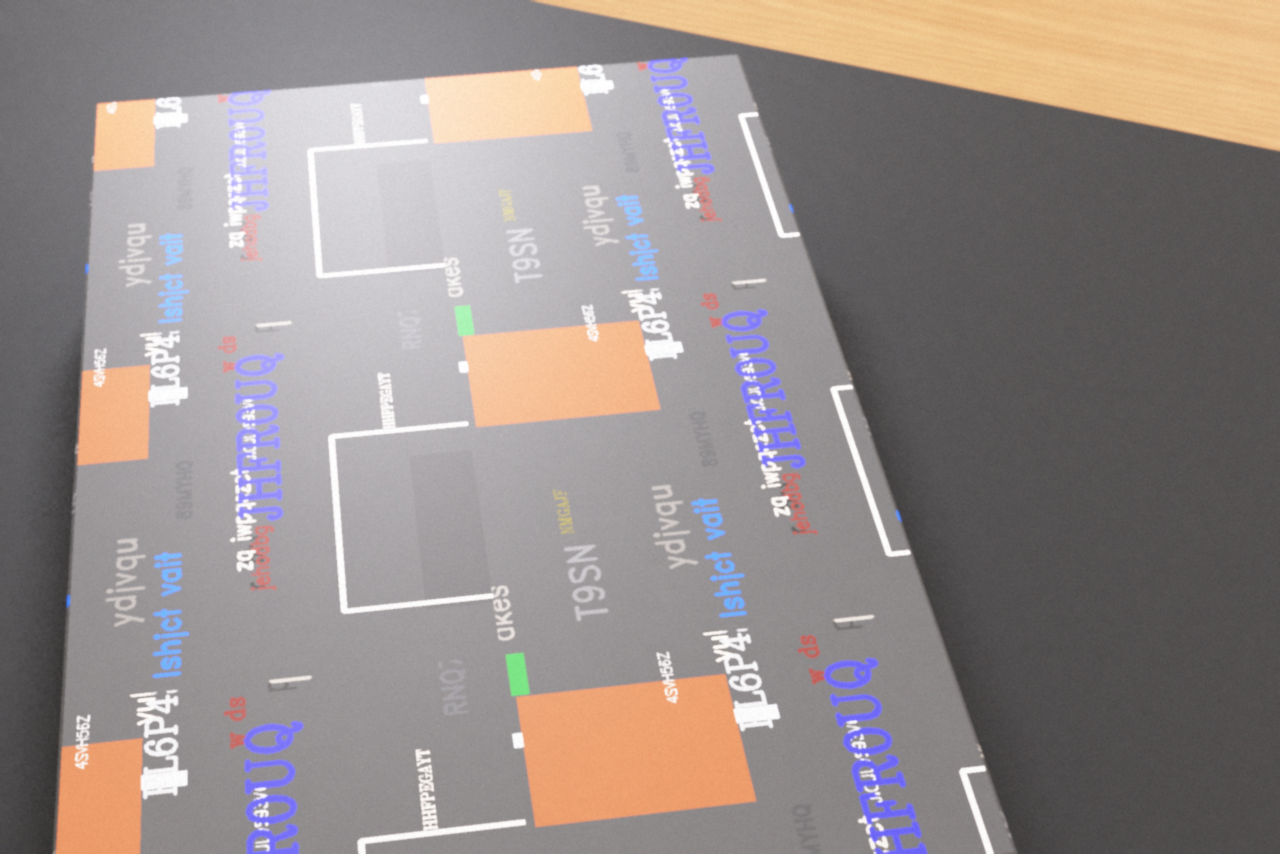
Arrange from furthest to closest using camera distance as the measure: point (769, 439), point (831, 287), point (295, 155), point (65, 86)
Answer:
point (65, 86) → point (831, 287) → point (295, 155) → point (769, 439)

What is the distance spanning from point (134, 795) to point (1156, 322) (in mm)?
340

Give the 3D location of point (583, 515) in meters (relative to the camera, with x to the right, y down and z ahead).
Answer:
(-0.013, 0.020, 0.507)

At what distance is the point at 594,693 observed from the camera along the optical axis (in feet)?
1.528

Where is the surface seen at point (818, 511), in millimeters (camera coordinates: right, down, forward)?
(41, 19, 508)

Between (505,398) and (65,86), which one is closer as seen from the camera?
(505,398)

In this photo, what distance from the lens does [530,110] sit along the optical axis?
0.632m

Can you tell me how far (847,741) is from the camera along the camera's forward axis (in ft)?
1.497

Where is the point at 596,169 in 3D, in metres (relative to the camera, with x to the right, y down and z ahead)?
(-0.012, -0.070, 0.610)

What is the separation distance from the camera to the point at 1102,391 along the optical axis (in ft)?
2.050

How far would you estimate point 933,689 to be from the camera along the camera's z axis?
467mm

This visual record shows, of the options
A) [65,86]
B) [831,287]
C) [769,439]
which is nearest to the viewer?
[769,439]

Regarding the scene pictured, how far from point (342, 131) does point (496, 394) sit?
123 mm

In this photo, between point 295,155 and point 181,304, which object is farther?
point 295,155

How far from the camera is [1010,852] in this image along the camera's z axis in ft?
1.428

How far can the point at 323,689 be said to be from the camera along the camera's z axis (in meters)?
0.466

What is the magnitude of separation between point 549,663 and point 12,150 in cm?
33.1

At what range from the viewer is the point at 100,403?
535 mm

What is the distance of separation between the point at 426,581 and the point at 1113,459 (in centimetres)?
21.0

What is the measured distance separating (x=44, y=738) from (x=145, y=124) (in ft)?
0.613

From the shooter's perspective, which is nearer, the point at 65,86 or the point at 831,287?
the point at 831,287

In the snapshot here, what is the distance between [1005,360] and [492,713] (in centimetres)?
23.3

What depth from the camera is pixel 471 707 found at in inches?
18.22
